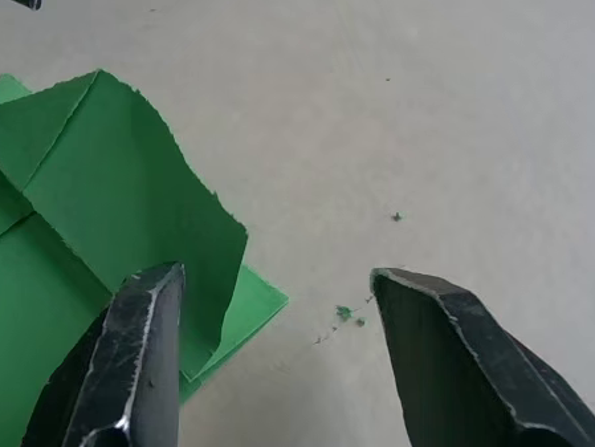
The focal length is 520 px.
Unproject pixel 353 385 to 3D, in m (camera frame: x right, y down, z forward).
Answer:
(0.012, 0.036, 0.117)

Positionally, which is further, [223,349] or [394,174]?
[394,174]

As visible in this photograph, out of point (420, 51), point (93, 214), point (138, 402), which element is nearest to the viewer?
point (138, 402)

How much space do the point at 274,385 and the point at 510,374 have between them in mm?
63

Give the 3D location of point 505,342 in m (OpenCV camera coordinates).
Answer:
(0.027, 0.016, 0.070)

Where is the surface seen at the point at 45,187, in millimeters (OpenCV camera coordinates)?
(-70, -10, 138)

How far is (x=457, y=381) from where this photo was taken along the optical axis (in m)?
0.071

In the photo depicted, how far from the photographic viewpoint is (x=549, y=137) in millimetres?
156

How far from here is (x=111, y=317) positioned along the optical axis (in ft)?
0.233

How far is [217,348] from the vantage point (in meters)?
0.120

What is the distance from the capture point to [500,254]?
13.5 cm

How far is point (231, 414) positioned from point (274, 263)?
0.039 meters

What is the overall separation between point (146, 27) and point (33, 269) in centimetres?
10.6

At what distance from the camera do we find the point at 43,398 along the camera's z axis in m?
0.060

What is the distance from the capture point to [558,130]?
15.8 cm

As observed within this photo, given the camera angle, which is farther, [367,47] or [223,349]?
[367,47]

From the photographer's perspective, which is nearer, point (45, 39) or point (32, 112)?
point (32, 112)

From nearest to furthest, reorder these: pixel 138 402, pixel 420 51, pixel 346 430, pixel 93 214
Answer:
pixel 138 402 < pixel 346 430 < pixel 93 214 < pixel 420 51

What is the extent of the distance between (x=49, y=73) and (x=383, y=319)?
0.515 feet

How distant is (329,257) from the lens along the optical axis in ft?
0.446

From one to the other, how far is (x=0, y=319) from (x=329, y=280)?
0.292 ft

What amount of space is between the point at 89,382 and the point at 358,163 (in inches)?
4.27

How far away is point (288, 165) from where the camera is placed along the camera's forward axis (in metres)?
0.154
